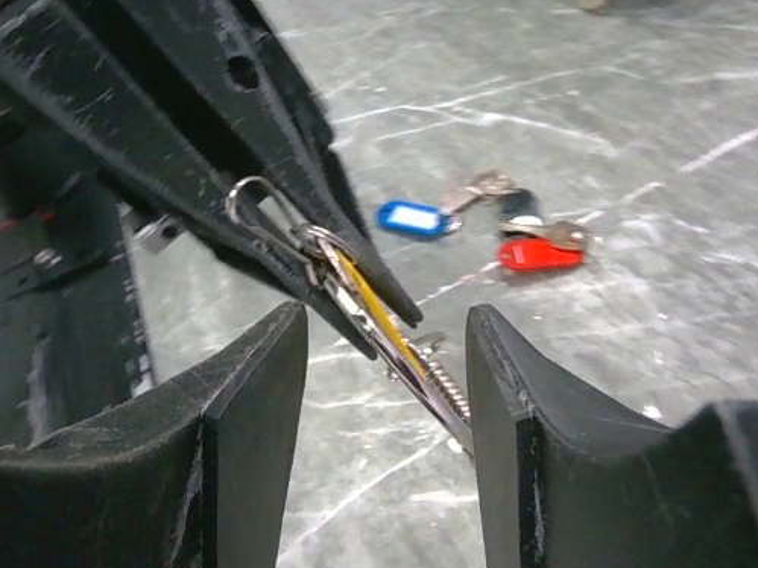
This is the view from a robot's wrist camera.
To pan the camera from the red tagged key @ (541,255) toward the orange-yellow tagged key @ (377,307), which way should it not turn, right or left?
Right.
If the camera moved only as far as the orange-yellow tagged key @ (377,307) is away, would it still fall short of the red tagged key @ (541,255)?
Yes.
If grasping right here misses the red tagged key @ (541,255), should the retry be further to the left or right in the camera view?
Right.
